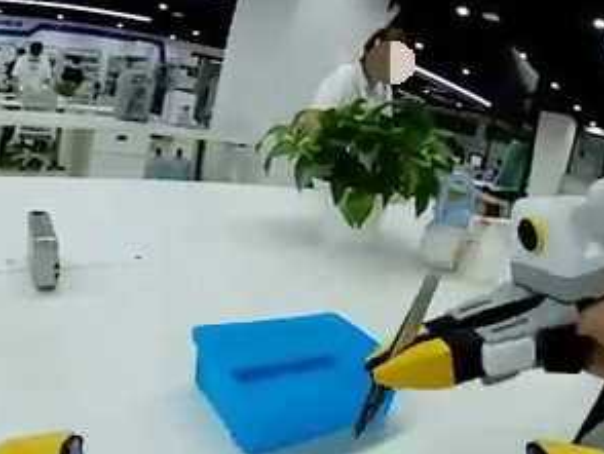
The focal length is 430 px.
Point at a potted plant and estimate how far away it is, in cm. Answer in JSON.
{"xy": [374, 153], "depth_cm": 76.8}
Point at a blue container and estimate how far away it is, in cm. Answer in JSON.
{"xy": [288, 379], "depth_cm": 40.4}
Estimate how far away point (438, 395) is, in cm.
42.5
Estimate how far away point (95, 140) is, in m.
2.481
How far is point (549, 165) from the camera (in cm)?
516.5
